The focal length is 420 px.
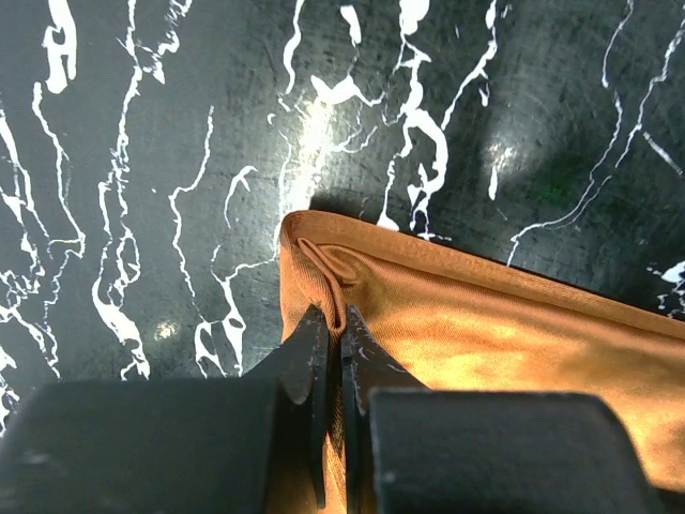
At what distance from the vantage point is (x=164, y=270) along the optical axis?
18.4 cm

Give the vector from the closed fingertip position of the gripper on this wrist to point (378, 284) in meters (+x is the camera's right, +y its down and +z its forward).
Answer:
(0.014, -0.011, 0.001)

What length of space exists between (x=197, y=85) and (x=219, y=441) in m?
0.141

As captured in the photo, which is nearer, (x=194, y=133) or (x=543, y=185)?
(x=543, y=185)

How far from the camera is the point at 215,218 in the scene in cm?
16.8

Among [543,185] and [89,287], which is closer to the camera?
[543,185]

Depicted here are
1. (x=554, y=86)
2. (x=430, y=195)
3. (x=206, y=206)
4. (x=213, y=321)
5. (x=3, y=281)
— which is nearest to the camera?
(x=554, y=86)

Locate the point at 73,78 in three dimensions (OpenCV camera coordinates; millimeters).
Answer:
(-105, -70, 159)

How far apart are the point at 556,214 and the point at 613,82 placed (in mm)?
42

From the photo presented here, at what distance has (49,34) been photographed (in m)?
0.155

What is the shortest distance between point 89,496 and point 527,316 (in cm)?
14.3

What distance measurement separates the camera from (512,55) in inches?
4.92

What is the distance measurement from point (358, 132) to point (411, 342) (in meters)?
0.080

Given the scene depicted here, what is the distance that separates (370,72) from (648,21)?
7.9cm

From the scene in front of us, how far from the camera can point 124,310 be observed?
0.198 metres

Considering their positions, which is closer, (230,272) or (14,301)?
(230,272)

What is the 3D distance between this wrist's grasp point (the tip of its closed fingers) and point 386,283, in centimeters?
2.1

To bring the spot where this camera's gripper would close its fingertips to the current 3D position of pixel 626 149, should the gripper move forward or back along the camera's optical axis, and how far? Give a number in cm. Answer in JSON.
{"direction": "back", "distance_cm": 2.2}

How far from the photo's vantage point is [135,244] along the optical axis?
0.182m

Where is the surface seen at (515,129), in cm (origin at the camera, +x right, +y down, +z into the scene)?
(5.5, -4.2, 13.2)

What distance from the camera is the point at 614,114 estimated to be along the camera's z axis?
12.5cm

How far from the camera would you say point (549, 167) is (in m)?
0.134

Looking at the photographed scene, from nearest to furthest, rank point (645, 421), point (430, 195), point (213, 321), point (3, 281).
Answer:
point (645, 421) < point (430, 195) < point (213, 321) < point (3, 281)

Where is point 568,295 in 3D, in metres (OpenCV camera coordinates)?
(0.078, 0.012, 0.144)

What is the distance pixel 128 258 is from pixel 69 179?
0.041 m

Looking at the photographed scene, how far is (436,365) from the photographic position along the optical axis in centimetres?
16.2

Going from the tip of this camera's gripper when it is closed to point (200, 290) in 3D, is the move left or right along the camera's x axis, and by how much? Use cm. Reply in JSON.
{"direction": "left", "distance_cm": 6.1}
